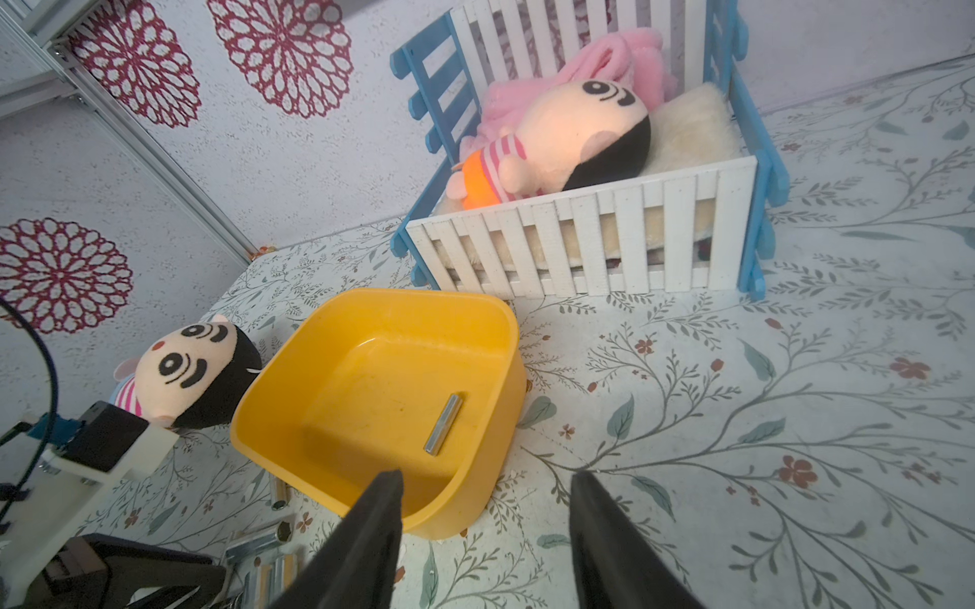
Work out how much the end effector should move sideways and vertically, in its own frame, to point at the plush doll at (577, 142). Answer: 2.9 inches to the right; 2.8 inches up
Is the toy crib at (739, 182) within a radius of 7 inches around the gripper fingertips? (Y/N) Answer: N
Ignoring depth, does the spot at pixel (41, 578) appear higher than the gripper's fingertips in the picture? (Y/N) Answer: N
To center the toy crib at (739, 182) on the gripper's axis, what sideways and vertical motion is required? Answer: 6.3 inches to the right; 2.1 inches up
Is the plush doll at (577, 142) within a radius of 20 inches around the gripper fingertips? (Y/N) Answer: Y
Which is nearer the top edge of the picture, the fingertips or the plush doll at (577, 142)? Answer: the plush doll at (577, 142)
